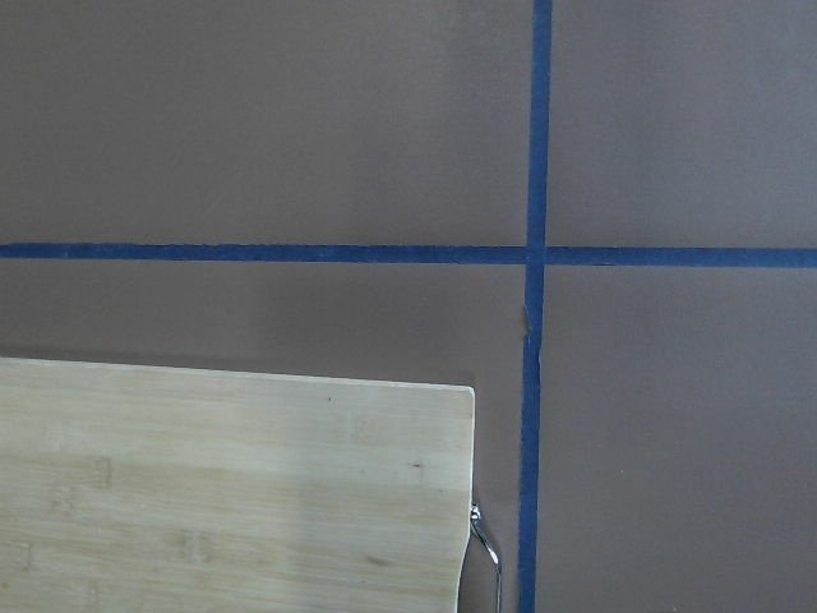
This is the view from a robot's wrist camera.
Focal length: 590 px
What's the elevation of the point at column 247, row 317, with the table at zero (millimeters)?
approx. 0 millimeters
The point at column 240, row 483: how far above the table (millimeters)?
approx. 16 millimeters
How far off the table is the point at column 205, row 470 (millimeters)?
approx. 15 millimeters
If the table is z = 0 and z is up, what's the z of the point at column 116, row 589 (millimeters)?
approx. 17 millimeters
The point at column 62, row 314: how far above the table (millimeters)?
approx. 0 millimeters
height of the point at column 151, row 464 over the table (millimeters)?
approx. 16 millimeters
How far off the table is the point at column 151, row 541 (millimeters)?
approx. 17 millimeters
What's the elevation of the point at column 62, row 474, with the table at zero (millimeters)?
approx. 16 millimeters
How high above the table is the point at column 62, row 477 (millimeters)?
approx. 16 millimeters
